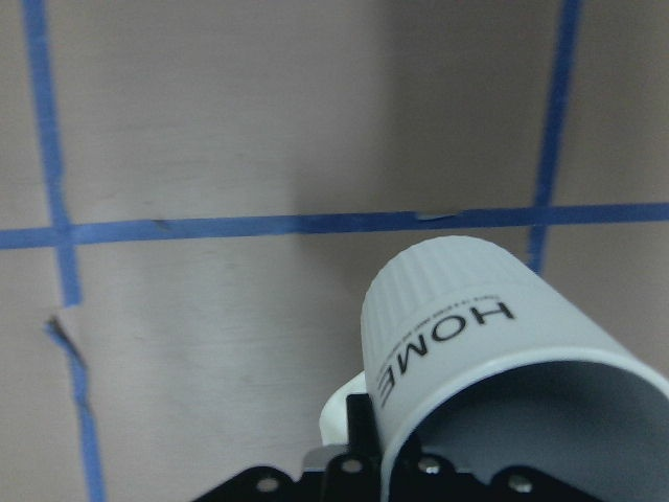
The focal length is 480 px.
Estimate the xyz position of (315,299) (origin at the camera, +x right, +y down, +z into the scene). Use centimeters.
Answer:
(-1.3, 2.7, 26.3)

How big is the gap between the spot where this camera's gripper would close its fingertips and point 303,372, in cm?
11.8

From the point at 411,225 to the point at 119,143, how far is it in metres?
0.151

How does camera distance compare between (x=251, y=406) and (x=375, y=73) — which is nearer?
(x=375, y=73)

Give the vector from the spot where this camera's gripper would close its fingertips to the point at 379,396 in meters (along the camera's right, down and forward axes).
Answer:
(-0.001, -0.018, -0.028)

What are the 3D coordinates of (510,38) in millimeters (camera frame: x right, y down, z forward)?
(83, -102, 233)

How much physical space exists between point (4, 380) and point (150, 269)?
105 millimetres

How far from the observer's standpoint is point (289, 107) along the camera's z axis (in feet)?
0.771

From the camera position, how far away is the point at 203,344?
0.265m

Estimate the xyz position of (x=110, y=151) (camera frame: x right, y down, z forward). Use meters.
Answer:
(-0.111, -0.048, 0.235)

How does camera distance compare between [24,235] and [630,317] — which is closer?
[24,235]

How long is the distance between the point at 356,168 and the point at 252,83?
65mm

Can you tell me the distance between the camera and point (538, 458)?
16.9cm

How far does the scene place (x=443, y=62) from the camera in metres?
0.234

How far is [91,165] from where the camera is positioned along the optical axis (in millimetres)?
236

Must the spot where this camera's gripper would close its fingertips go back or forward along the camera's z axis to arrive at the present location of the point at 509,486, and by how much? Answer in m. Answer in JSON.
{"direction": "back", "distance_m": 0.057}

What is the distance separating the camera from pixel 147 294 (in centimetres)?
25.6

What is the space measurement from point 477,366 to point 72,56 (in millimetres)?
223

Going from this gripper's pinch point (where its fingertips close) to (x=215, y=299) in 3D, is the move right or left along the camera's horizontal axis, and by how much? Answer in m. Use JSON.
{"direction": "left", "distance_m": 0.078}

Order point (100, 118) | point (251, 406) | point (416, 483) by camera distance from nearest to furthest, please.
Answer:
point (416, 483) < point (100, 118) < point (251, 406)

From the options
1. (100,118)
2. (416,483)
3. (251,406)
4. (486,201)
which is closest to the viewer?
(416,483)

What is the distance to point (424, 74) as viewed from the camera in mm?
235

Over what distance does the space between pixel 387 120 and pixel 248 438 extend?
196 mm

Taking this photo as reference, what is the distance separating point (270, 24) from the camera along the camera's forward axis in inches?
8.85

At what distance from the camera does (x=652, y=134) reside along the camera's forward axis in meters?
0.250

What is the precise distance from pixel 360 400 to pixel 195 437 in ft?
0.552
